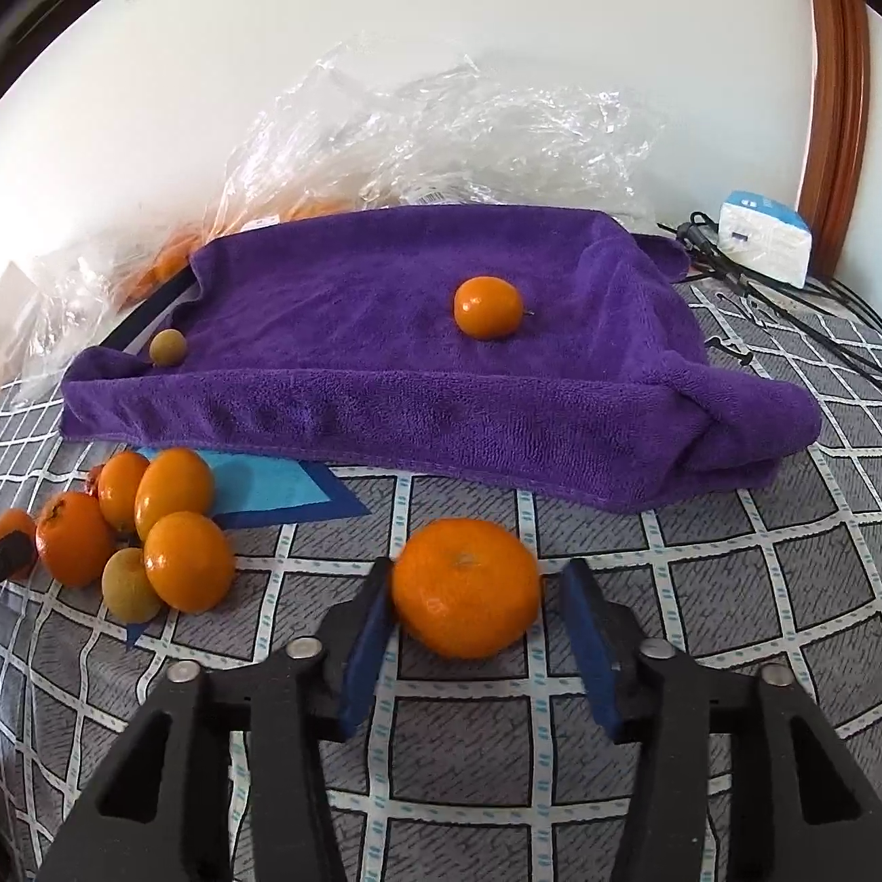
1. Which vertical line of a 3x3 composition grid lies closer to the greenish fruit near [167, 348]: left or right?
left
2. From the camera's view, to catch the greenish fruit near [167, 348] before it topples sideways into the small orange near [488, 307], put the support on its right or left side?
right
